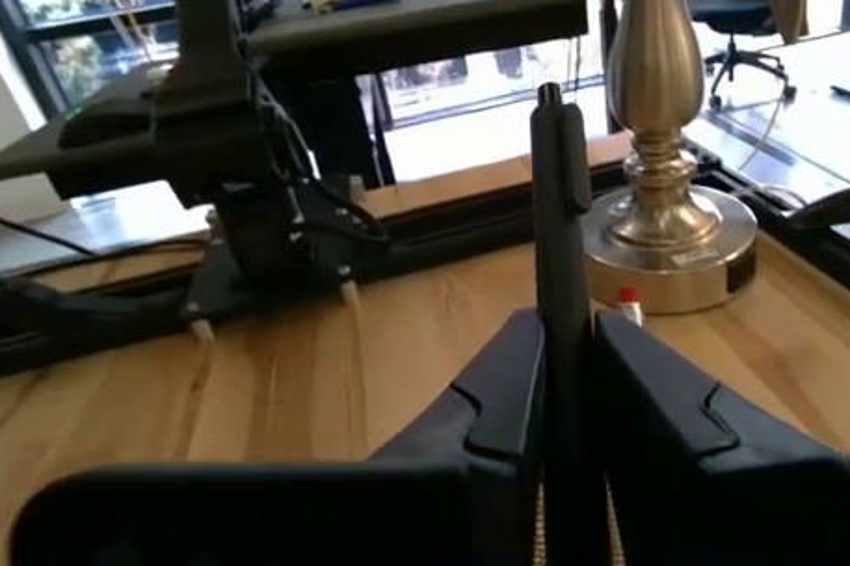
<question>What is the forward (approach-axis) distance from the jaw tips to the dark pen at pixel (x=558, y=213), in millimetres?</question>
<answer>11 millimetres</answer>
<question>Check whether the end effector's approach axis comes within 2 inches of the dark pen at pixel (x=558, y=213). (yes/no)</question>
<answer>yes</answer>
